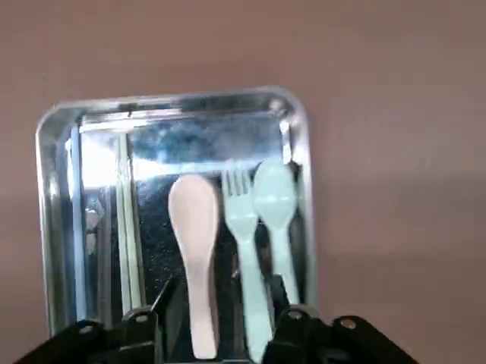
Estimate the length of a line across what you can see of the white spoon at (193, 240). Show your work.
Actual size ≈ 12.8 cm
Edge pixels: (193, 175), (193, 350)
Apparent size = 350 - 175 = 175 px
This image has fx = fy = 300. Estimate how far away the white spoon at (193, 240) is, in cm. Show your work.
Depth = focal length · actual size / apparent size = 300 · 12.8 / 175 = 21.9 cm
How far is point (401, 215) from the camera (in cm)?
23.5
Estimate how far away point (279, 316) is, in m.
0.11
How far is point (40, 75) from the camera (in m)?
0.24
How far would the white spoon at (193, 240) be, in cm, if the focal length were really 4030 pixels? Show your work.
Depth = focal length · actual size / apparent size = 4030 · 12.8 / 175 = 294.8 cm
